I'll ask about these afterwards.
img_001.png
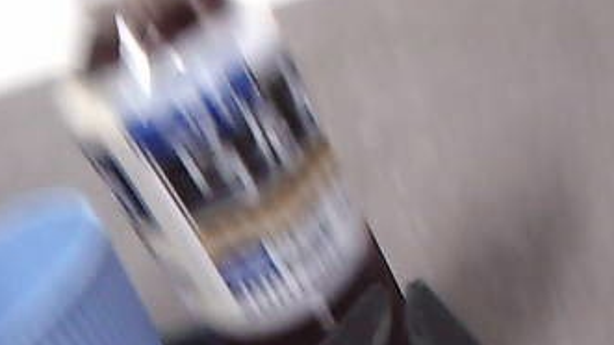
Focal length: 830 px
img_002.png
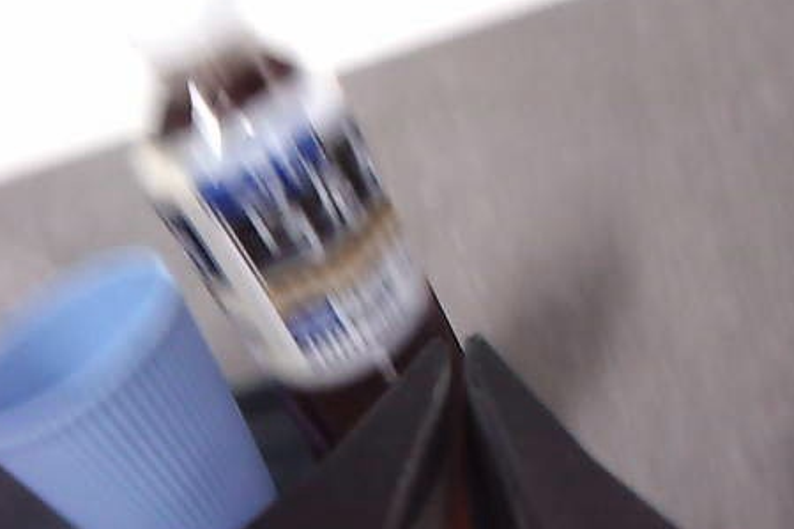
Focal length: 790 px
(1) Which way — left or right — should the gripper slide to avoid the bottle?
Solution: Right.
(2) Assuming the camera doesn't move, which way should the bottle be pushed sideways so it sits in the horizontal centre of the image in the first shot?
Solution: Right.
